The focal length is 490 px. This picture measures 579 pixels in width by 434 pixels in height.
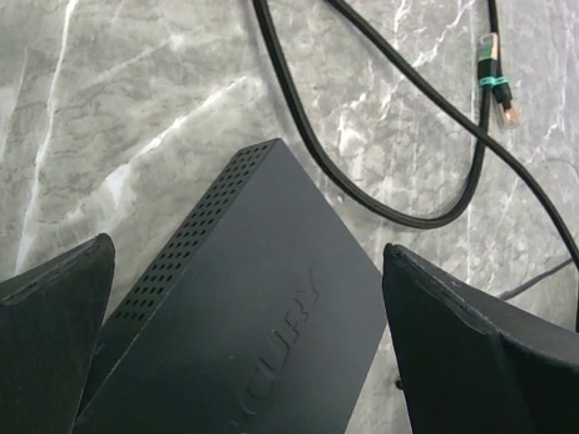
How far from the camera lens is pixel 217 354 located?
0.16m

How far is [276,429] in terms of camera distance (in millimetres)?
172

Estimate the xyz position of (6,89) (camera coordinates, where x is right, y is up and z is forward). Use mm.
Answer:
(-87, 39, 144)

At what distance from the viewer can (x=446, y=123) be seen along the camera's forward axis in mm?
349

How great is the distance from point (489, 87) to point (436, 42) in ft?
0.23

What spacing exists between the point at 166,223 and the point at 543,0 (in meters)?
0.57

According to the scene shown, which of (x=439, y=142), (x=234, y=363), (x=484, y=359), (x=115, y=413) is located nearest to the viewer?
(x=484, y=359)

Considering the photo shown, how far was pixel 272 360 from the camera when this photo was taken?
0.573ft

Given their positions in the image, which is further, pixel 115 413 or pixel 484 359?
pixel 115 413

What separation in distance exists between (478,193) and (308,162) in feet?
0.61

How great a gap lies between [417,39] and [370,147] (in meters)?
0.11

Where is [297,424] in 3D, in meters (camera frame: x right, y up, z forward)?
(0.003, -0.074, 0.180)

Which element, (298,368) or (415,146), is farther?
(415,146)

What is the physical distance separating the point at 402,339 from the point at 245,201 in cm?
7.3

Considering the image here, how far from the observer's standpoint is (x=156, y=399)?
0.465ft

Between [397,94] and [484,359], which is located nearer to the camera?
[484,359]

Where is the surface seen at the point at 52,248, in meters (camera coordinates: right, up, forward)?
(-0.074, -0.010, 0.149)

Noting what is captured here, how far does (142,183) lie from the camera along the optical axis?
6.85 inches

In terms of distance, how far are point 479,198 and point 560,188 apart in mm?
199

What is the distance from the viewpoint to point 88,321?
0.13m

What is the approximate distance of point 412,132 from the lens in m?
0.31

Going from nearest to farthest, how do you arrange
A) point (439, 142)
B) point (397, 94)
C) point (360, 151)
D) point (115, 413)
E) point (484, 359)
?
1. point (484, 359)
2. point (115, 413)
3. point (360, 151)
4. point (397, 94)
5. point (439, 142)

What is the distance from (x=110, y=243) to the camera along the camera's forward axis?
0.15 m
